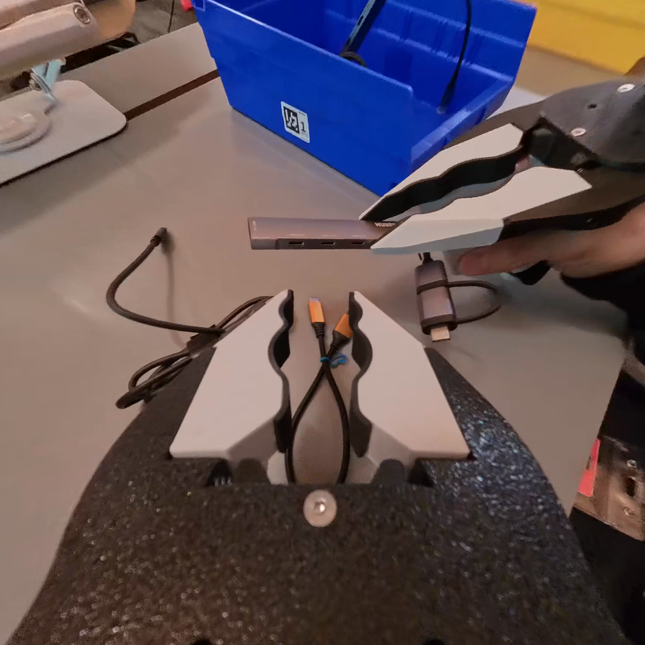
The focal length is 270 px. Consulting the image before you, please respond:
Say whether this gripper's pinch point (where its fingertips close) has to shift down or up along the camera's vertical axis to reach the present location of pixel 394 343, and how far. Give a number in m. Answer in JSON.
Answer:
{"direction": "down", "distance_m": 0.022}

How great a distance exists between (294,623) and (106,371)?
231 mm

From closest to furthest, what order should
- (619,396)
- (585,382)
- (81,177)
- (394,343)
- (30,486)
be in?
(394,343), (30,486), (585,382), (619,396), (81,177)

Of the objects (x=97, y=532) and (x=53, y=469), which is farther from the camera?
(x=53, y=469)

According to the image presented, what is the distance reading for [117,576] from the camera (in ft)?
0.138

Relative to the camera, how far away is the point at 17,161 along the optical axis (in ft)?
1.007

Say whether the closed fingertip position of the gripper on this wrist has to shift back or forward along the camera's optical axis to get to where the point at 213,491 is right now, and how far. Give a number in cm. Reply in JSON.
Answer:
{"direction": "back", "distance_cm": 10.0}

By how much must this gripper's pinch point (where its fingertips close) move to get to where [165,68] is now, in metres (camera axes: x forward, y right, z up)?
(0.259, -0.239, 0.372)

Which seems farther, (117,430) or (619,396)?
(619,396)

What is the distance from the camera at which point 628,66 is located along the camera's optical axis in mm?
413

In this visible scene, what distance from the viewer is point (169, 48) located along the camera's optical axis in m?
0.440

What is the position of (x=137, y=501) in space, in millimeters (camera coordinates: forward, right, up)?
(54, -37, -36)

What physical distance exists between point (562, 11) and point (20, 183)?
2.561 feet

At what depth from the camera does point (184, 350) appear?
7.69 inches

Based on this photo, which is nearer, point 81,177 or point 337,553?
point 337,553

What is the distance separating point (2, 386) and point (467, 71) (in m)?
0.545

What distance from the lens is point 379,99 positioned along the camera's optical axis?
0.699ft

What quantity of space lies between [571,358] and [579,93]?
17.5 cm

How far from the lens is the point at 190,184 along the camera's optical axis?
0.982ft

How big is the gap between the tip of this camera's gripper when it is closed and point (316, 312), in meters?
0.067

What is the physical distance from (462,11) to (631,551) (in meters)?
0.519

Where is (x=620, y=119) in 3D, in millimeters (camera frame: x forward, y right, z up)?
(134, 148, 101)

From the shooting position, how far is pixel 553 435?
18.8 centimetres

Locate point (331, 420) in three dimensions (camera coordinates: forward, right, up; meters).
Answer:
(0.191, 0.006, -0.069)

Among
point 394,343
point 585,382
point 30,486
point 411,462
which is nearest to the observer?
point 411,462

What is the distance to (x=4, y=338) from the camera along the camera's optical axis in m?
0.215

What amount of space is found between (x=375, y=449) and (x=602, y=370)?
24.4 centimetres
